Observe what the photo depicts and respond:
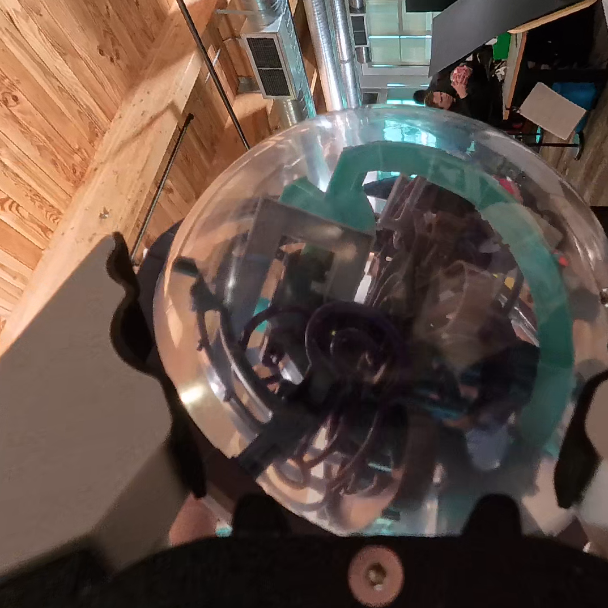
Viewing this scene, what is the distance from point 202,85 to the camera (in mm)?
4319

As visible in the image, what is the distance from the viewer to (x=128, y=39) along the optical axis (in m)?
3.372

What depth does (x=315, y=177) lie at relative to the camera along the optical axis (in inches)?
5.29

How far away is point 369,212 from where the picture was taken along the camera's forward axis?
0.420 feet

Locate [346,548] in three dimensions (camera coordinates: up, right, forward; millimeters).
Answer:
(-28, 6, 56)

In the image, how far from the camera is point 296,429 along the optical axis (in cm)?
12.7

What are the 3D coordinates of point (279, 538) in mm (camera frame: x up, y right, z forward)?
(-27, -2, 58)

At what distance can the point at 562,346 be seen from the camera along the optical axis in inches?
4.40

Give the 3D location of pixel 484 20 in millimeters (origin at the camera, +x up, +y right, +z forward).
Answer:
(796, 506, 1131)

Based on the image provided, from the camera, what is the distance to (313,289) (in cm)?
12.9

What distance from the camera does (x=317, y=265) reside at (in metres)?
0.129

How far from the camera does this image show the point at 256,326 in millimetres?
132
